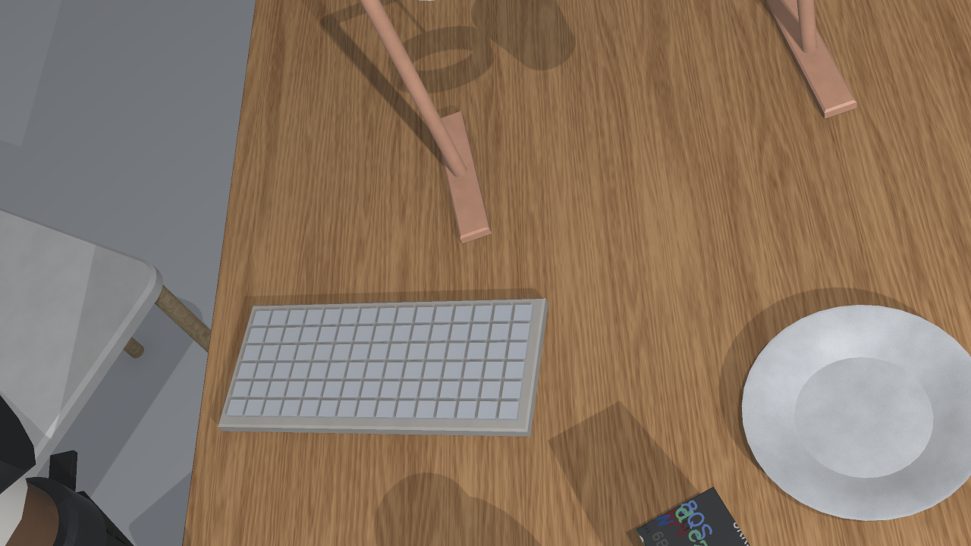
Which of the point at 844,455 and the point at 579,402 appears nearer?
the point at 844,455

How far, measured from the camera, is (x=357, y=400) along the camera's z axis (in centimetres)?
97.9

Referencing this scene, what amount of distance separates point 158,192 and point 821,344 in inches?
69.00

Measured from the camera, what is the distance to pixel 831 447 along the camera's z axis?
83.8 cm

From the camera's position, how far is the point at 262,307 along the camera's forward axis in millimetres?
1070

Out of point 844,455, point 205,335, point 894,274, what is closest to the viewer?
point 844,455

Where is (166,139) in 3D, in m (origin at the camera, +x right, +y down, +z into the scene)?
(-0.703, -0.295, 2.403)

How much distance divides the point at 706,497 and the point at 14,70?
2.448 metres

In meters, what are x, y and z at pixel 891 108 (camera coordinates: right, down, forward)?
(0.369, -0.149, 0.990)

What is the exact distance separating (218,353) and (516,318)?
311mm

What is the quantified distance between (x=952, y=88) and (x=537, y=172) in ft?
1.269

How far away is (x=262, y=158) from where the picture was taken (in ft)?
3.945

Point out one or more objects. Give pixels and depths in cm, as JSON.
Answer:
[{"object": "plate", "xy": [862, 412], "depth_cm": 84.5}]

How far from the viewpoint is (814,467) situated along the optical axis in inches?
32.72

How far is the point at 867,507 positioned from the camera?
794 mm

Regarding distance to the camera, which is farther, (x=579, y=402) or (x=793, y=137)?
(x=793, y=137)

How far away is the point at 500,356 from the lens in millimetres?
955

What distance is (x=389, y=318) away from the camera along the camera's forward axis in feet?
3.324
